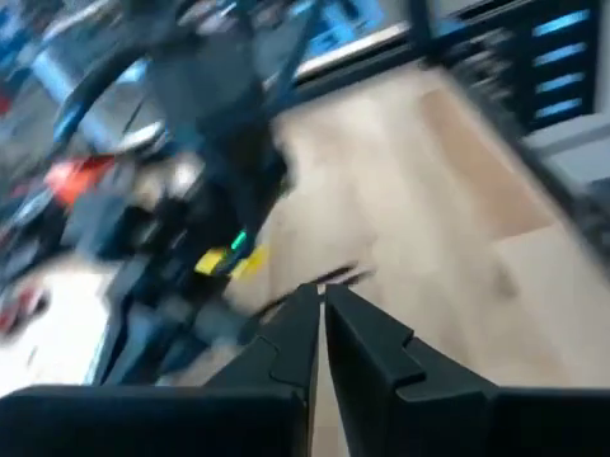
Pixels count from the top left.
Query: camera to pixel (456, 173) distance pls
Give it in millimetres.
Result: 403 mm.
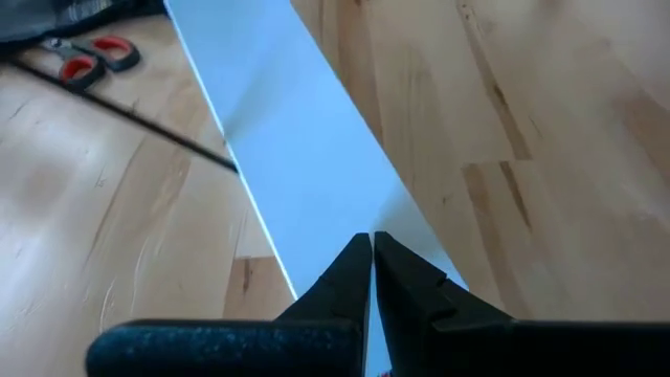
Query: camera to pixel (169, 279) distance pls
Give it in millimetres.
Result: 181 mm.
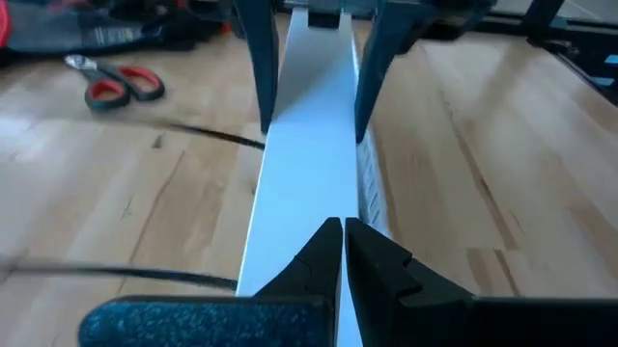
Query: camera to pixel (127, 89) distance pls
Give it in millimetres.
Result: 319 mm.
